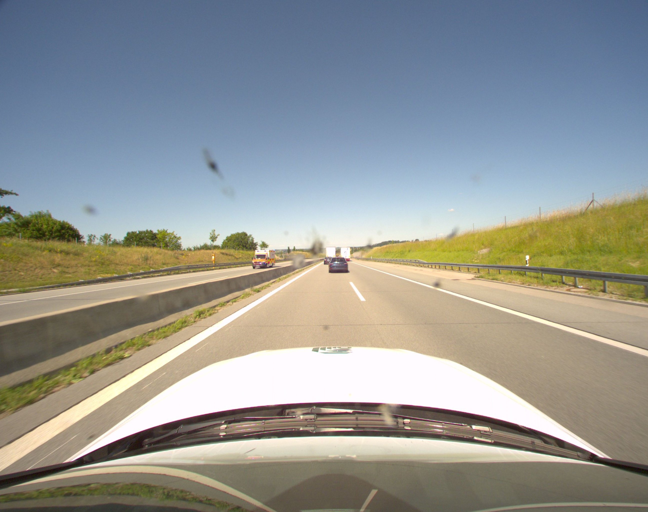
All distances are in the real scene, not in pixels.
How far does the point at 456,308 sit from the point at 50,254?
98.9 feet

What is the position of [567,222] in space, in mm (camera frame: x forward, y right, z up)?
(16309, 16043, 2109)

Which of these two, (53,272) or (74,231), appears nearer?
(53,272)

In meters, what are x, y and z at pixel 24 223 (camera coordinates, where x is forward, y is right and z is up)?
(35.15, -44.04, 4.44)

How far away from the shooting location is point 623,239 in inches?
442

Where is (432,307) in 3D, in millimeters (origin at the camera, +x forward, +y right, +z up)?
(6946, 2974, -1501)

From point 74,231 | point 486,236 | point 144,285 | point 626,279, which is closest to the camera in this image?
point 626,279

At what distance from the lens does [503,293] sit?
9.34 meters

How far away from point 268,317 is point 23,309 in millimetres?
9587

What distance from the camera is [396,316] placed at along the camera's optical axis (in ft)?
19.9

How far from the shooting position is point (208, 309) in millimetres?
6886

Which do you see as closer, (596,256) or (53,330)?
(53,330)

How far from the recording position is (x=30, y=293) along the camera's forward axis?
1308cm

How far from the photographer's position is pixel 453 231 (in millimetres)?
34283

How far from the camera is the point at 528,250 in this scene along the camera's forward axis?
17.2m

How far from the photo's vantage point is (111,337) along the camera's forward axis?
4188 millimetres

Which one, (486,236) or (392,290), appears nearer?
(392,290)

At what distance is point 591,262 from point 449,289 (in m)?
6.90

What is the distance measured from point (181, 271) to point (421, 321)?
32.4 m

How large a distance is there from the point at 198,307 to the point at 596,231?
19.3 m

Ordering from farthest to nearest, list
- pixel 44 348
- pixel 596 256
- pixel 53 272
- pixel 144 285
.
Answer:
pixel 53 272
pixel 144 285
pixel 596 256
pixel 44 348

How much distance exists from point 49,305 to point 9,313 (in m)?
1.25

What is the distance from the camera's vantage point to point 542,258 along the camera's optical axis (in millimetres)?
14119
